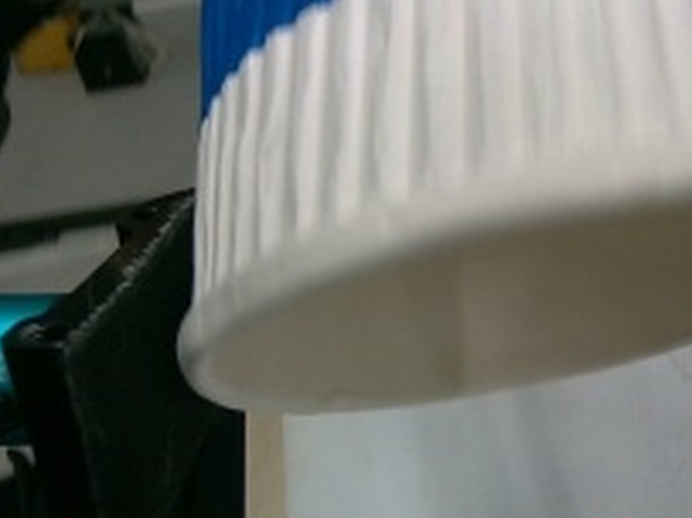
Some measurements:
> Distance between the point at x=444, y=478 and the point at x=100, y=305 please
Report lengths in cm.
18.0 centimeters.
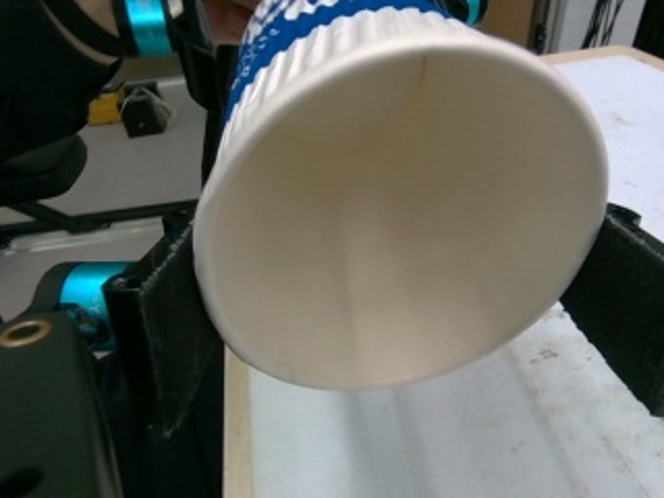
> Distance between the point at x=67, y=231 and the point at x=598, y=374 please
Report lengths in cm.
175.3 centimeters.
